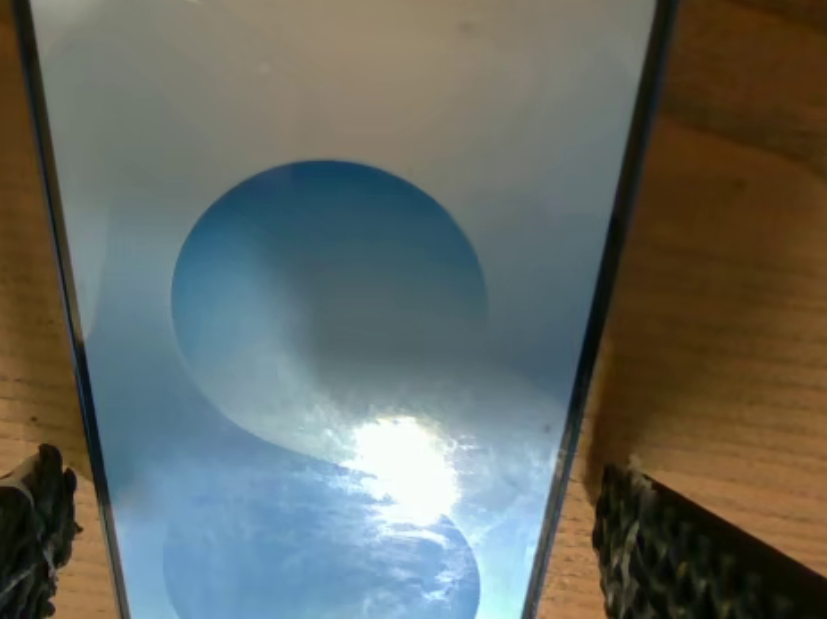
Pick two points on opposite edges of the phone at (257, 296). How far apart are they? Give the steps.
Physical span ≈ 7.7 cm
Endpoints: (67, 296), (607, 296)
Apparent span = 607 − 67 = 540 px
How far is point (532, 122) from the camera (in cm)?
7.0
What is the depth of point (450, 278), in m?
0.079
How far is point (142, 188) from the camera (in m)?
0.076
